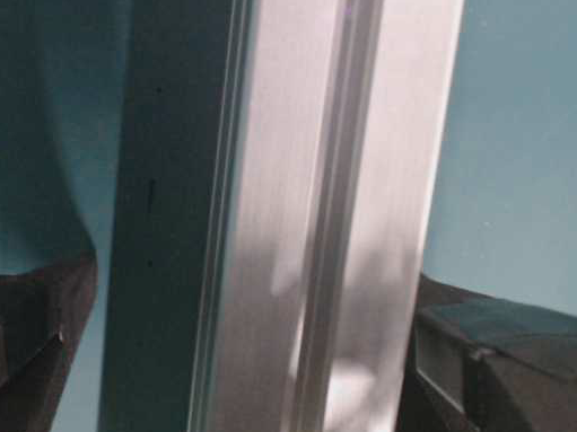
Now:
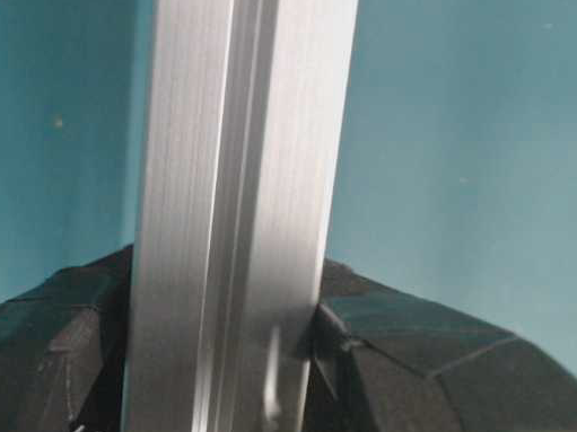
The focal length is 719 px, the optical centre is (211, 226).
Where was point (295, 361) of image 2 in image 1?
moved
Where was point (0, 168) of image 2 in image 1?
out of view
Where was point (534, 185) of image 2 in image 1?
out of view
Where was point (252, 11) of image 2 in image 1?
moved
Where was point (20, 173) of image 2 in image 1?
out of view
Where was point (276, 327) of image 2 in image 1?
moved
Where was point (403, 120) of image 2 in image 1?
[512, 163]
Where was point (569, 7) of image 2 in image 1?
out of view
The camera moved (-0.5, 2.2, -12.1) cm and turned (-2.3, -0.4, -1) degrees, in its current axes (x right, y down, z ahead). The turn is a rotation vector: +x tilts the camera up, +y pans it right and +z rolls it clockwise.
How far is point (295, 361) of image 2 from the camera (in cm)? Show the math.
Match in image 1: it moved, so can't triangulate
Estimated depth: about 11.5 cm
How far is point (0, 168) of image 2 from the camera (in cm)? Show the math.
Match in image 1: out of view, so can't triangulate
Estimated depth: about 28.7 cm
